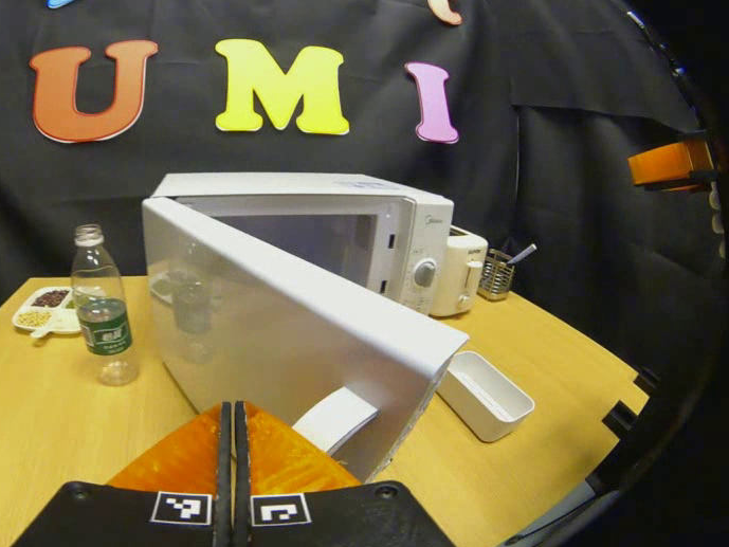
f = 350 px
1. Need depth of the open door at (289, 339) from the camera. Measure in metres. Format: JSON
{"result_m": 0.157}
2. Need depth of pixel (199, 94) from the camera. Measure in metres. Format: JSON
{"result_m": 0.602}
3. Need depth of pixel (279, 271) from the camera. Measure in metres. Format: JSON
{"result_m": 0.163}
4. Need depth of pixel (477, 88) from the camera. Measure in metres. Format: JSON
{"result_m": 0.953}
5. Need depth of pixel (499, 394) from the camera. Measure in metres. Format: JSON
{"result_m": 0.397}
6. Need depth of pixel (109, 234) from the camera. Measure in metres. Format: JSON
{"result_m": 0.573}
